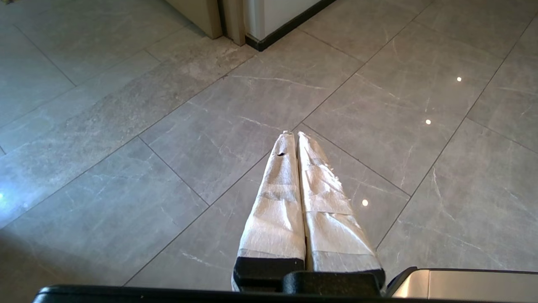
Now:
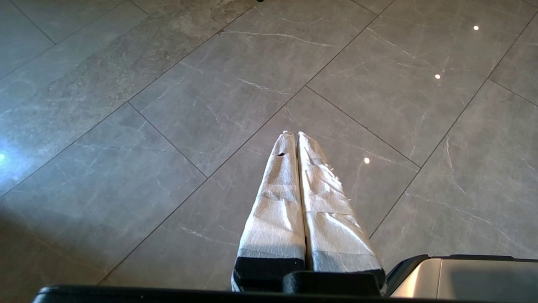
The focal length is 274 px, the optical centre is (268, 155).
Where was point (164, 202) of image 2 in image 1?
[167, 228]
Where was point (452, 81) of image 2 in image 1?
[434, 119]
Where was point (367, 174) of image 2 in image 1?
[361, 202]
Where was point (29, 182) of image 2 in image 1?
[38, 209]
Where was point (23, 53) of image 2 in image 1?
[46, 94]
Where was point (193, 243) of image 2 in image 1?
[193, 269]
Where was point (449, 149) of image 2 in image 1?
[436, 179]
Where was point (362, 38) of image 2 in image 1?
[351, 82]
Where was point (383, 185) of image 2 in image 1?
[377, 213]
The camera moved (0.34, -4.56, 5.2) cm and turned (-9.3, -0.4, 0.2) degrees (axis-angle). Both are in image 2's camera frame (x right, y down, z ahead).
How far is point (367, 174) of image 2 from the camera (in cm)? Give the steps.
Same point in image 1: (361, 202)
Lens distortion: small
Corrected for the turn = (361, 202) rotated by (9.3, 0.4, -0.2) degrees = (362, 157)
Shift in y = 157 - 174 = -17 px
Pixels from centre = 157 - 155 = 2 px
Depth = (focal length * move down - pixels from centre * move ahead) / shift = (274 * (-4.56) - 2 * 5.2) / (-17) = (-1249.44 - 10.4) / (-17) = -1259.84 / (-17) = 74.1 cm
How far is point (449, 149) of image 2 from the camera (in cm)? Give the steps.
Same point in image 1: (436, 179)
Lens distortion: small
Corrected for the turn = (436, 179) rotated by (9.3, 0.4, -0.2) degrees = (439, 134)
Shift in y = 134 - 149 = -15 px
Pixels from centre = 134 - 155 = -21 px
Depth = (focal length * move down - pixels from centre * move ahead) / shift = (274 * (-4.56) - (-21) * 5.2) / (-15) = (-1249.44 - (-109.2)) / (-15) = -1140.24 / (-15) = 76.0 cm
